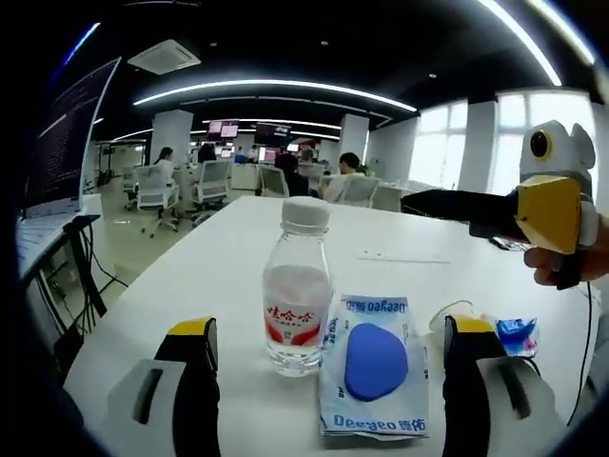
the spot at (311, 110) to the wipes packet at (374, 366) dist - 636 centimeters
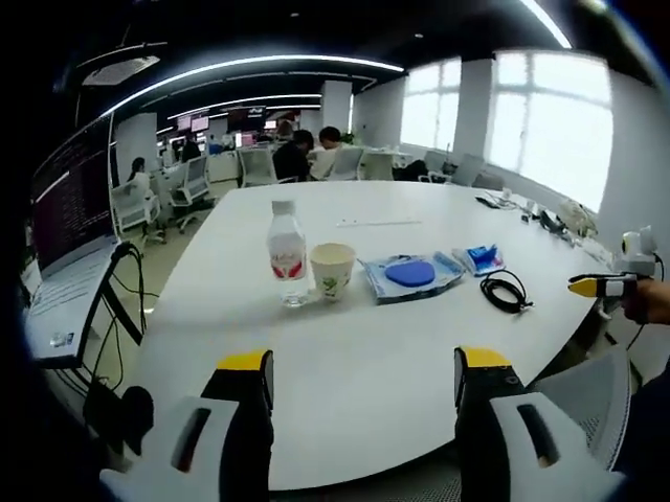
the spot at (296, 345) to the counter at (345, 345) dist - 7 centimeters
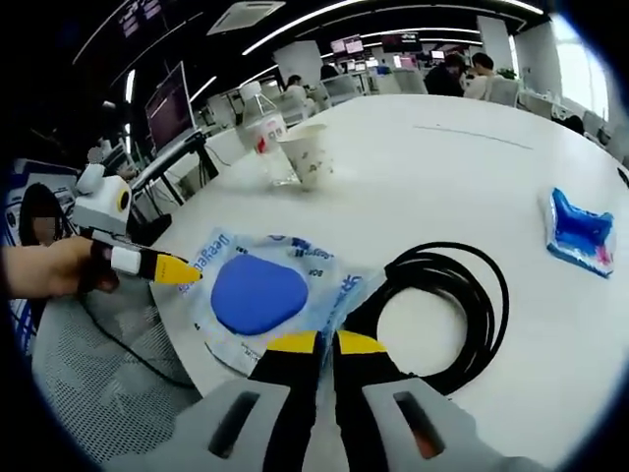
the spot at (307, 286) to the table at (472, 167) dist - 28 centimeters
